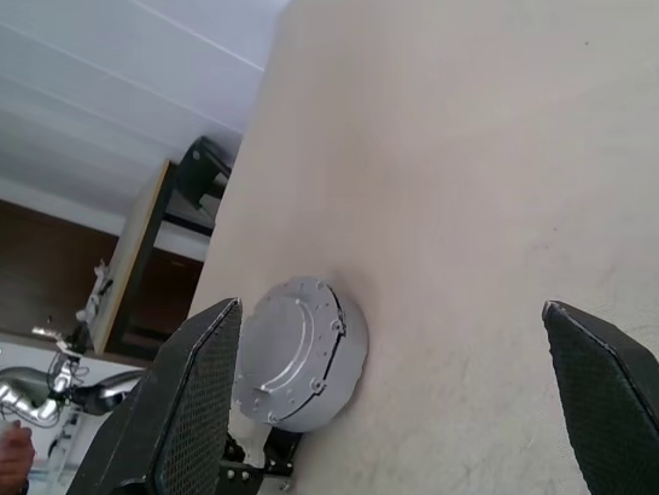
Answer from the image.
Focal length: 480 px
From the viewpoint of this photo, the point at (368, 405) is 28.3cm away.
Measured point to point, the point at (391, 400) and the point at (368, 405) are 2.0cm apart.
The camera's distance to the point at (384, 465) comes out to 25.9cm.
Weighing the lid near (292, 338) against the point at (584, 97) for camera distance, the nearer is the point at (584, 97).
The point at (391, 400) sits 26.9cm from the camera.
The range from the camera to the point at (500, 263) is 23.2cm.
